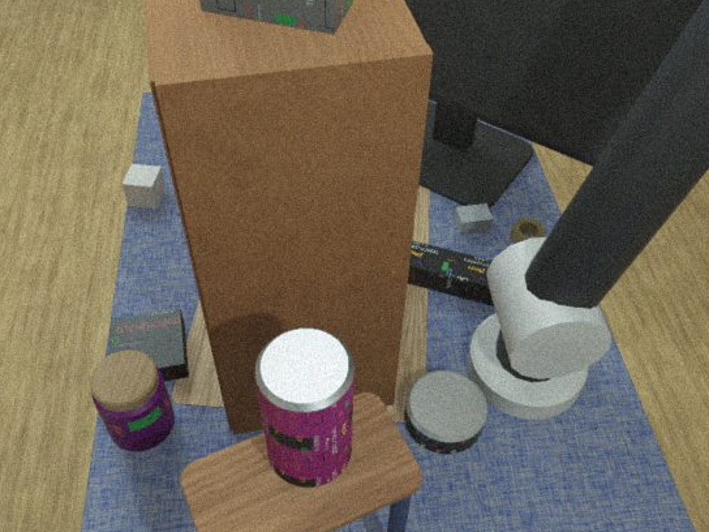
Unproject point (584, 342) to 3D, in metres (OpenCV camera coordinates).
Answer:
(0.220, 0.073, 0.695)

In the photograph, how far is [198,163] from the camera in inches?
19.10

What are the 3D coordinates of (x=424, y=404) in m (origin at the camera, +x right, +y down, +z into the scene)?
(0.072, 0.144, 0.753)

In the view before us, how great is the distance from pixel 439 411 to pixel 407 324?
0.143 metres

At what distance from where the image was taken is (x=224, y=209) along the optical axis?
52.1 cm

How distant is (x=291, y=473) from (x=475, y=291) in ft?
1.334

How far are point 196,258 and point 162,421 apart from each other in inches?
10.03

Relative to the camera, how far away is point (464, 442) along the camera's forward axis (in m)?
0.738

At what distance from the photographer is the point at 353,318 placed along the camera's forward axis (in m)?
0.657

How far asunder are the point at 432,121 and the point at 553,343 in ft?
1.669

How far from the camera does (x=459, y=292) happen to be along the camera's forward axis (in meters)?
0.884

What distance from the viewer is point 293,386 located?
47.0 cm

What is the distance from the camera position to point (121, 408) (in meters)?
0.686

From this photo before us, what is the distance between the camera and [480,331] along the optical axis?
32.18 inches
